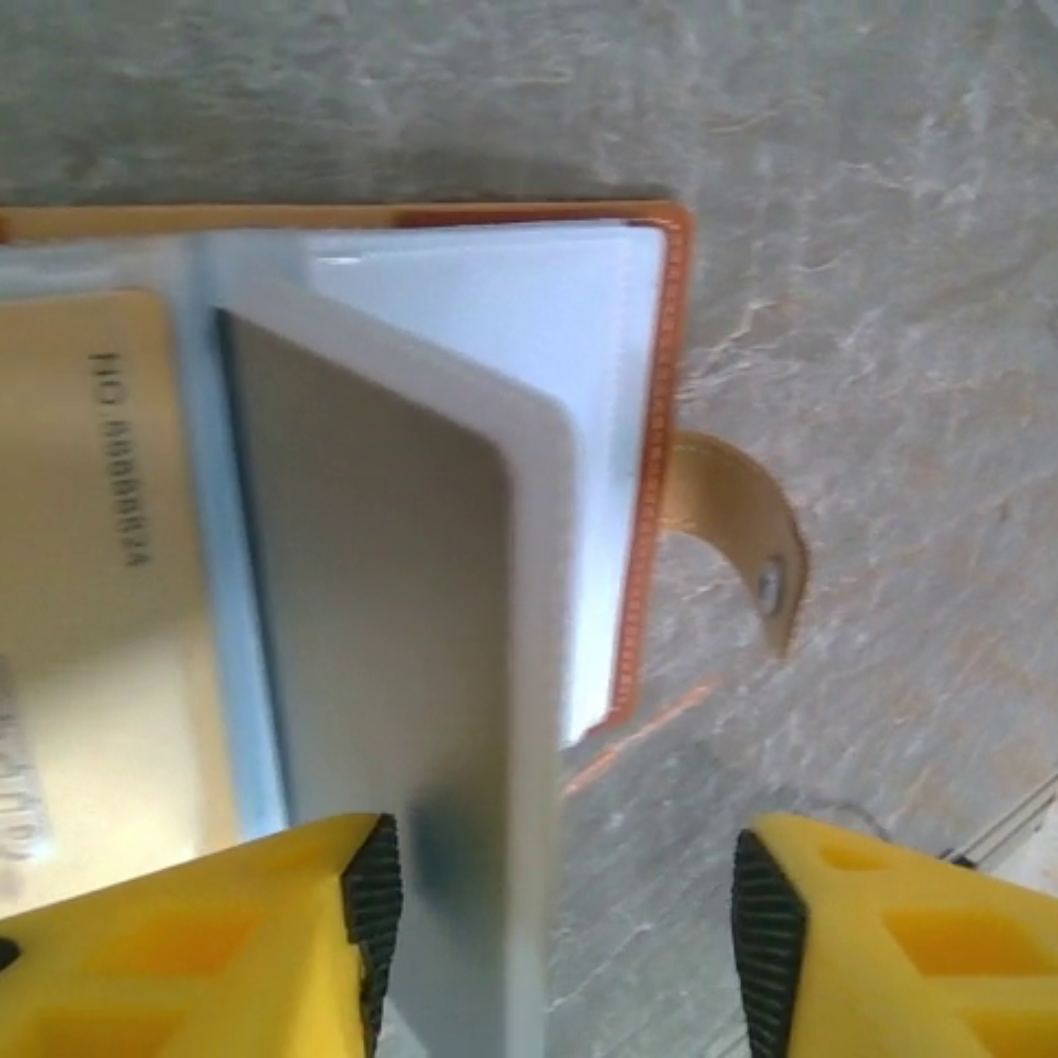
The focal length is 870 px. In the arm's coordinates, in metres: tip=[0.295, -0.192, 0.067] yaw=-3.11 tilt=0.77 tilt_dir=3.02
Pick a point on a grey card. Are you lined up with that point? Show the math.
Grey card: pixel (378, 662)
Going straight down, the gripper lands at: (304, 625)
Error right in the image ~ -0.007 m, after correcting for the viewing angle (in raw pixels, the point is right of the landing spot)
Error up in the image ~ 0.019 m, after correcting for the viewing angle (in raw pixels, the point is below the landing spot)
Image right, in the arm's axes = (cos(yaw), sin(yaw)) = (cos(-3.11), sin(-3.11)) = (-1.000, -0.032)
Image up, in the arm's axes = (-sin(yaw), cos(yaw)) = (0.032, -1.000)
Move = error right * image right + error up * image up = -0.007 * (-1.000, -0.032) + 0.019 * (0.032, -1.000) = (0.008, -0.019) m
Goal = tip + move = (0.295, -0.192) + (0.008, -0.019) = (0.303, -0.211) m
Distance to move = sqrt(0.008**2 + (-0.019)**2) = 0.021 m
Lined up (within 0.02 m)? 0.021 >= 0.02, so no
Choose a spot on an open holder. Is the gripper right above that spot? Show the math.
Open holder: pixel (730, 497)
Going straight down, the gripper lands at: (304, 625)
Error right in the image ~ 0.077 m
Error up in the image ~ -0.001 m
Image right, in the arm's axes = (cos(yaw), sin(yaw)) = (cos(-3.11), sin(-3.11)) = (-1.000, -0.032)
Image up, in the arm's axes = (-sin(yaw), cos(yaw)) = (0.032, -1.000)
Move = error right * image right + error up * image up = 0.077 * (-1.000, -0.032) + (-0.001) * (0.032, -1.000) = (-0.077, -0.001) m
Goal = tip + move = (0.295, -0.192) + (-0.077, -0.001) = (0.218, -0.193) m
Distance to move = sqrt((-0.077)**2 + (-0.001)**2) = 0.077 m
Lined up (within 0.02 m)? 0.077 >= 0.02, so no
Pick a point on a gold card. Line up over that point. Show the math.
Gold card: pixel (36, 640)
Going straight down, the gripper lands at: (304, 625)
Error right in the image ~ -0.033 m
Error up in the image ~ 0.021 m
Image right, in the arm's axes = (cos(yaw), sin(yaw)) = (cos(-3.11), sin(-3.11)) = (-1.000, -0.032)
Image up, in the arm's axes = (-sin(yaw), cos(yaw)) = (0.032, -1.000)
Move = error right * image right + error up * image up = -0.033 * (-1.000, -0.032) + 0.021 * (0.032, -1.000) = (0.034, -0.020) m
Goal = tip + move = (0.295, -0.192) + (0.034, -0.020) = (0.329, -0.212) m
Distance to move = sqrt(0.034**2 + (-0.020)**2) = 0.039 m
Lined up already (within 0.02 m)? 0.039 >= 0.02, so no
